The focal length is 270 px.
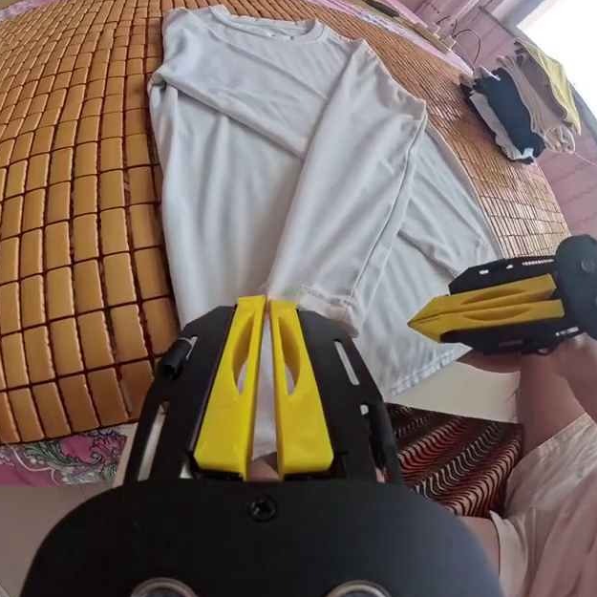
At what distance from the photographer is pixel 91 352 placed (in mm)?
157

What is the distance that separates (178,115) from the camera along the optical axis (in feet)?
0.720

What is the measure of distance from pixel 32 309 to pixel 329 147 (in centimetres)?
34.2

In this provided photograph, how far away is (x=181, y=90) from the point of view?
0.231 meters

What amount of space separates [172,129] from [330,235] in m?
0.187

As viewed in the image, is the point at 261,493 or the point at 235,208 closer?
the point at 261,493

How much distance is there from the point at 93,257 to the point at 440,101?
0.796 metres

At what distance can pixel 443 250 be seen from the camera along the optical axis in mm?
320

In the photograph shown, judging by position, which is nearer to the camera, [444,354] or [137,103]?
[137,103]

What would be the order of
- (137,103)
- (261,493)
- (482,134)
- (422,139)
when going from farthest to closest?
(482,134)
(422,139)
(137,103)
(261,493)

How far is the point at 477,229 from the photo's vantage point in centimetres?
38.2

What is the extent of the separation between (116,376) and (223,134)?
0.246m

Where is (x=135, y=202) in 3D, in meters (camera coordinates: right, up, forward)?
(-0.138, 0.082, 0.193)

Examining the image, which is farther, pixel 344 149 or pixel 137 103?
pixel 344 149

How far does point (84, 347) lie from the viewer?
0.155 metres

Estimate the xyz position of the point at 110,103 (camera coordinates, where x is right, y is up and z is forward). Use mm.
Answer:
(-201, 217, 201)

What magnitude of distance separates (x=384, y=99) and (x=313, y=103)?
185 mm

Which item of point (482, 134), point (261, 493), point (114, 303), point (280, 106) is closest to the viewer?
point (261, 493)

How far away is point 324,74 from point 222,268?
1.290ft

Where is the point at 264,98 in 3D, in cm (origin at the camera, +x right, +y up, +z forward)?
(-3.8, 24.9, 27.9)

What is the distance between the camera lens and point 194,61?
0.819 ft

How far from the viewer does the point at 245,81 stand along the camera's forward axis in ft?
0.916

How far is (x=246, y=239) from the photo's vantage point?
0.226 metres
